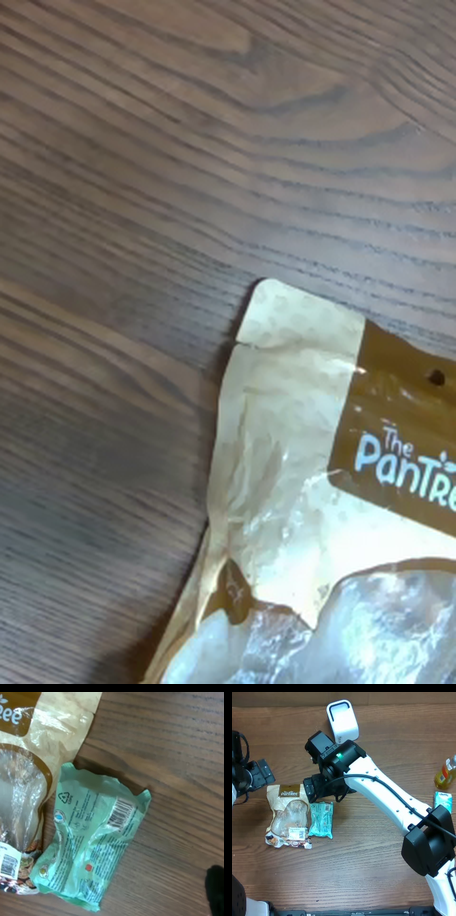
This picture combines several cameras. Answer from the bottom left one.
The off-center distance of the white barcode label seen at column 9, row 864 from the gripper centerline is 0.09 m left.
Looking down the gripper's axis, the fingertips are behind the packet seen at column 91, row 839 by 0.09 m.
